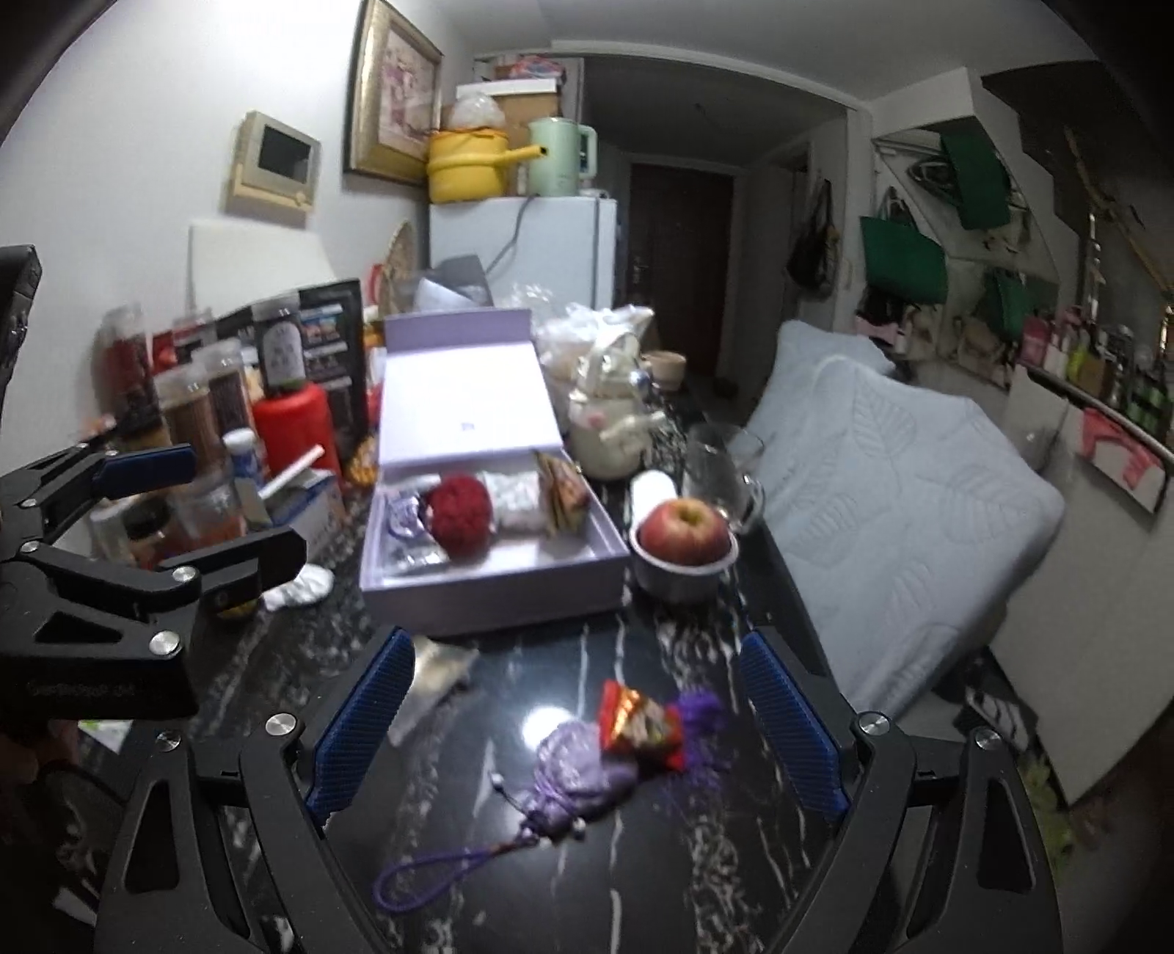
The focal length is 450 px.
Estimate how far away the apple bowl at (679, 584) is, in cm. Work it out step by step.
Physical size ≈ 8.1 cm
Edge pixels: (633, 564), (727, 568)
Size in the image = √((727 - 633)² + (568 - 564)²) = 94 px
Distance = focal length × physical size / size in the image = 450 × 8.1 / 94 = 38.8 cm
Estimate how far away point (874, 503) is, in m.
0.467
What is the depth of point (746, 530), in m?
0.463
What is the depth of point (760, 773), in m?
0.250
